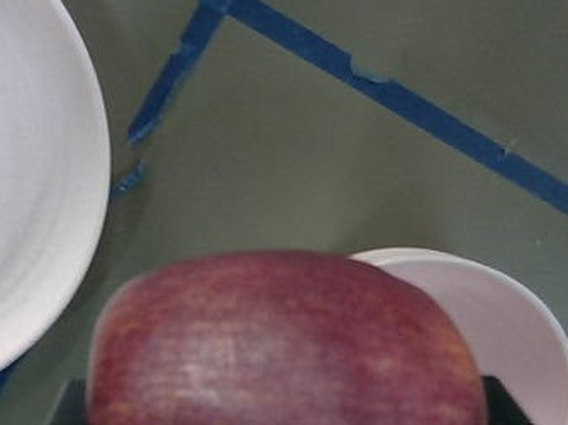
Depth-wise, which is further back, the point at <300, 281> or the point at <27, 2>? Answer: The point at <27, 2>.
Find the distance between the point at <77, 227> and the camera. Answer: 285mm.
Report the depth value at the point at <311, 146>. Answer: 310mm.
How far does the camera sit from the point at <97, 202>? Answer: 278mm.
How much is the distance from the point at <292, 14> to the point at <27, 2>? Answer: 95mm.
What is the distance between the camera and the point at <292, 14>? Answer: 296mm.
